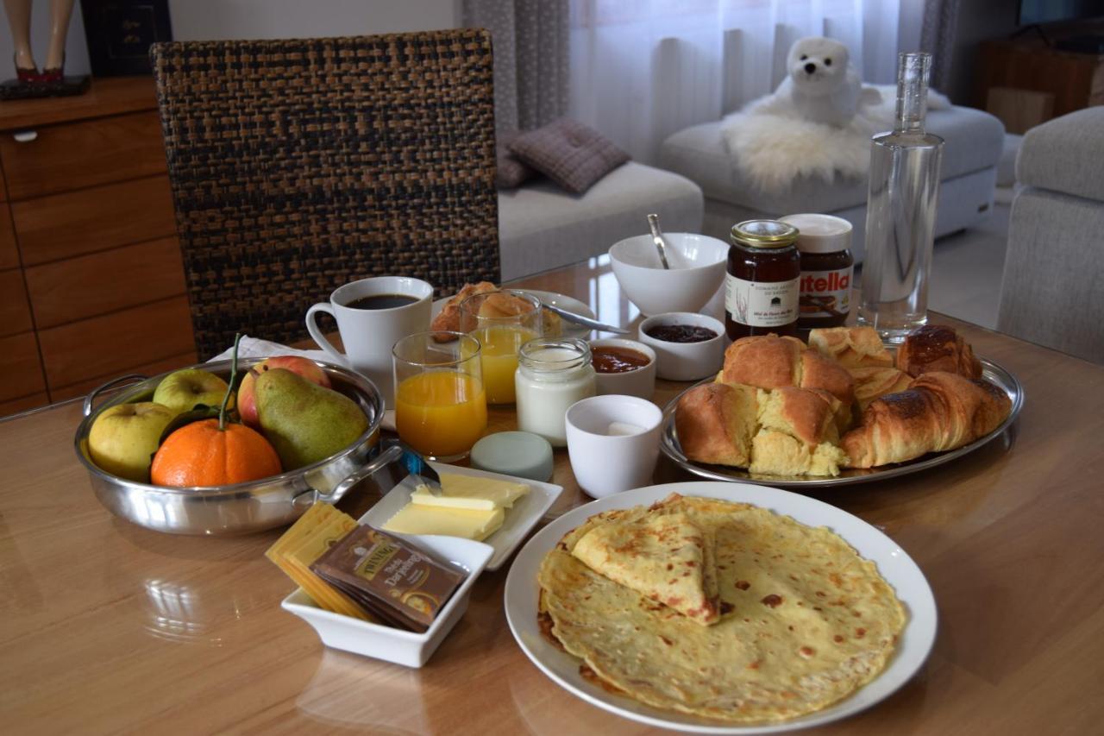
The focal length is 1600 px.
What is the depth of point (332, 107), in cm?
183.7
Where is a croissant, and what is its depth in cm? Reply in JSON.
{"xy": [926, 420], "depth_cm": 124.7}
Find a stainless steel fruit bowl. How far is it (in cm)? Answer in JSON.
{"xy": [240, 495], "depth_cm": 115.6}
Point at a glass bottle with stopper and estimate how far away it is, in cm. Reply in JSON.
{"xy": [901, 210], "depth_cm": 147.9}
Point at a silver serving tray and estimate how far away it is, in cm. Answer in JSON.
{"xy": [848, 474], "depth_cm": 123.7}
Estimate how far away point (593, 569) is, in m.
1.126
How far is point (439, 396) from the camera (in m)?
1.296
